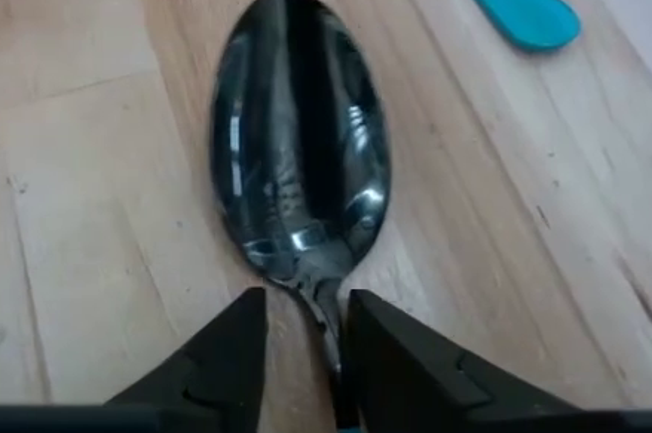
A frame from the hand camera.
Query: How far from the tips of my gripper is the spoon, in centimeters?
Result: 4.1
